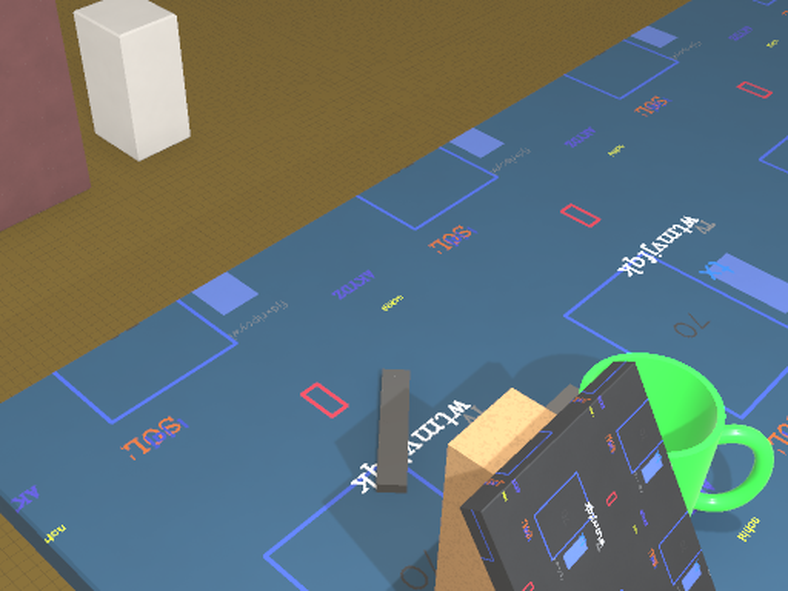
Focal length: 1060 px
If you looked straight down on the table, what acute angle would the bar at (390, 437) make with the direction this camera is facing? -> approx. 0 degrees
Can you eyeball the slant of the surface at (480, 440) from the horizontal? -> approx. 0 degrees
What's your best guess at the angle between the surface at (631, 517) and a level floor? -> approx. 58 degrees
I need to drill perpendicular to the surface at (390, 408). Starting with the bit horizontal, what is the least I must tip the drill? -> approx. 90 degrees
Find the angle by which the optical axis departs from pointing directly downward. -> approx. 49 degrees
